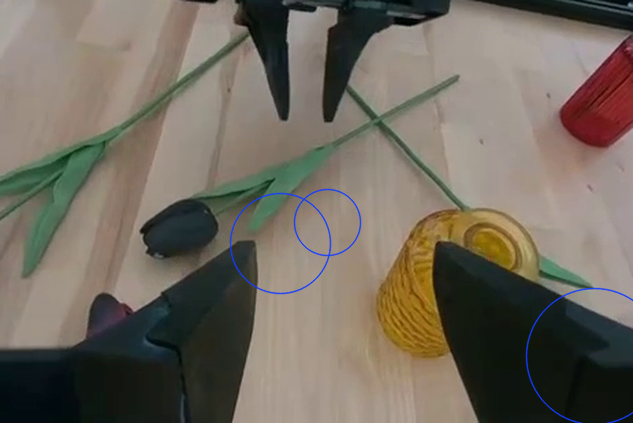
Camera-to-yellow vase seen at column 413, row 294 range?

23.2 centimetres

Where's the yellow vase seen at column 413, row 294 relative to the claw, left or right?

right

